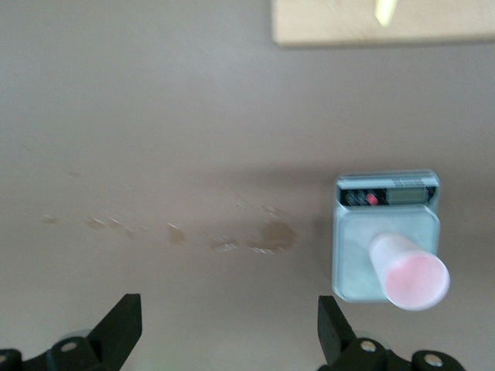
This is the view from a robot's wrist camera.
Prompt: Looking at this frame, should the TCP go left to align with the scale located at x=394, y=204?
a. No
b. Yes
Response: a.

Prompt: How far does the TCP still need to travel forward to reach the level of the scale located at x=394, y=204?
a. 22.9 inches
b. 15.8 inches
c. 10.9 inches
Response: c.

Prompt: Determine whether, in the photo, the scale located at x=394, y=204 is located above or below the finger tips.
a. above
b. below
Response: a.

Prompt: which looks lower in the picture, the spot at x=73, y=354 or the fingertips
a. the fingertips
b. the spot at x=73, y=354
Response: b.

